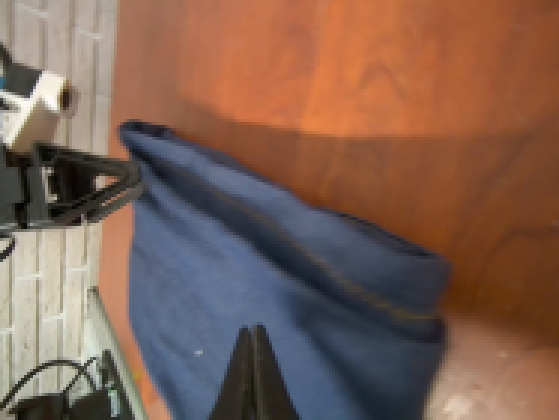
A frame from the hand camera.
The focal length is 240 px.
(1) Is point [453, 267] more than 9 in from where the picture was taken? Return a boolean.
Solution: false
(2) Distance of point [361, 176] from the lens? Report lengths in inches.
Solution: about 5.2 in
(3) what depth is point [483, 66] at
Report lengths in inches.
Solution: about 4.1 in
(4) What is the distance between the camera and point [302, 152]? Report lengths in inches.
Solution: about 6.1 in
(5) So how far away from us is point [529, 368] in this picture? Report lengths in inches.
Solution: about 3.8 in
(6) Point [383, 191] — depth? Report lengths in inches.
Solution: about 5.0 in
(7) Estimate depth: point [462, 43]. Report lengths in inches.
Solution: about 4.2 in
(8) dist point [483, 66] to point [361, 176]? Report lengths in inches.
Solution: about 2.4 in
